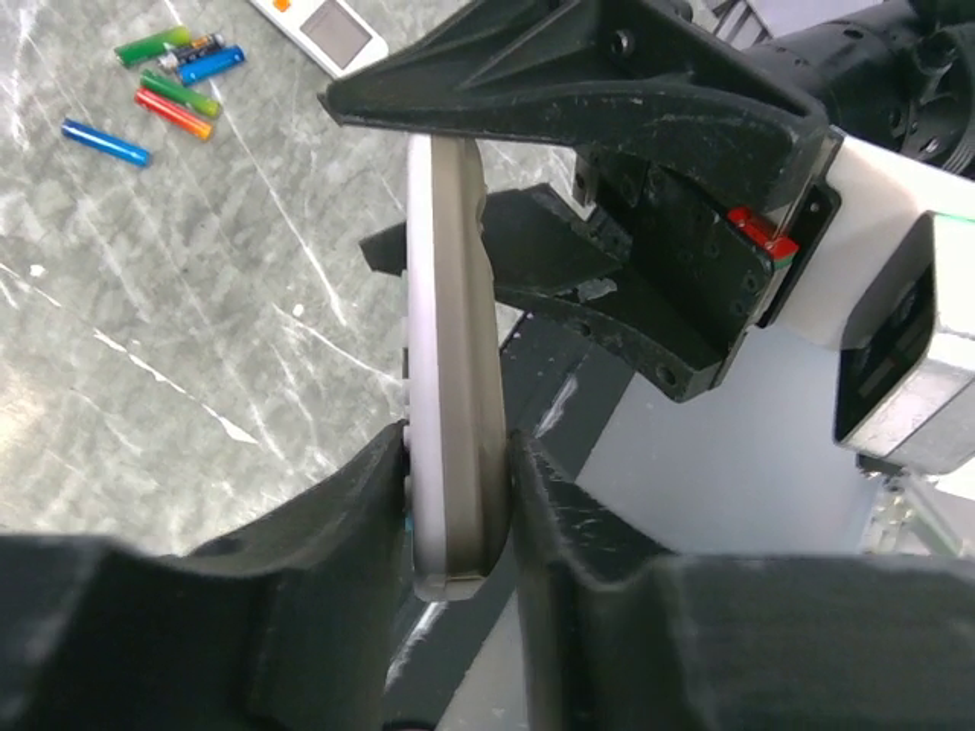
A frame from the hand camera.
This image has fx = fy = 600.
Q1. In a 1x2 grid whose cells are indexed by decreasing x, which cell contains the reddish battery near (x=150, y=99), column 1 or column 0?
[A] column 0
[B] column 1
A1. B

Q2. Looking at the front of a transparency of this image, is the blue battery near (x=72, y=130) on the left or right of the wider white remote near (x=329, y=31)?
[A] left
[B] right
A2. A

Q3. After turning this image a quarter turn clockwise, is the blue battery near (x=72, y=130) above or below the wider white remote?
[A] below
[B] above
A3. B

